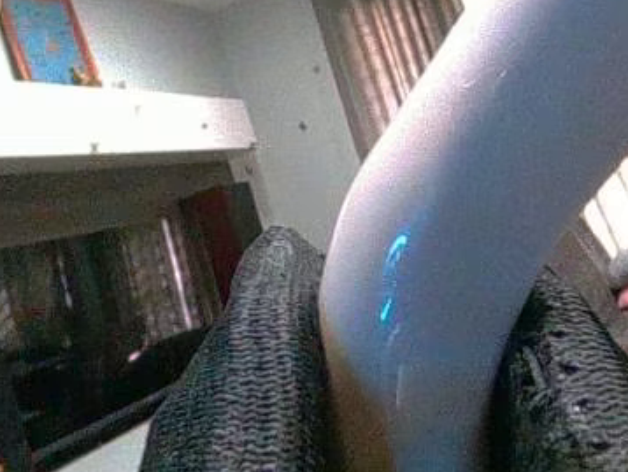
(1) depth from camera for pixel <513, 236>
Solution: About 2.7 inches.
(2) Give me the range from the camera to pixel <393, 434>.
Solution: Approximately 2.7 inches.
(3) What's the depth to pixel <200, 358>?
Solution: Roughly 2.8 inches from the viewpoint.
